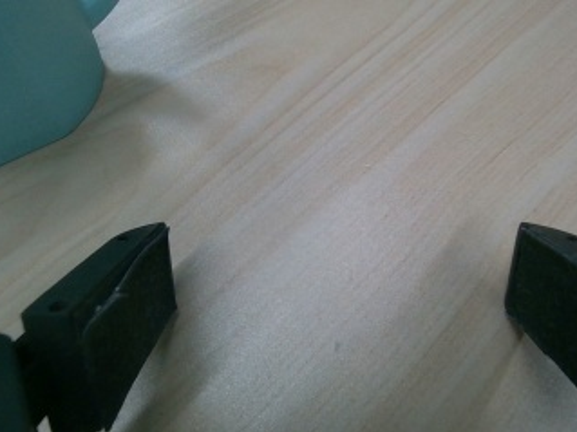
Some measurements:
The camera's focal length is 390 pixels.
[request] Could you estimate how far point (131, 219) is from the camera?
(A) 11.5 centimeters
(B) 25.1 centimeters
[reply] A
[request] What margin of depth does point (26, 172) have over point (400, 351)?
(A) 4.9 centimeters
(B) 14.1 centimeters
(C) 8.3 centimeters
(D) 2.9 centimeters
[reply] D
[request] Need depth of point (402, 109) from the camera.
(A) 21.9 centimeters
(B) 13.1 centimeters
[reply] B
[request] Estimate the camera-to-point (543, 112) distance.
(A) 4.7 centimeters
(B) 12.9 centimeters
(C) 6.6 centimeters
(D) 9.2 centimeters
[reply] B
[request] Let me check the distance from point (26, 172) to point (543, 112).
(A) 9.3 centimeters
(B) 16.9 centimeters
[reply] B
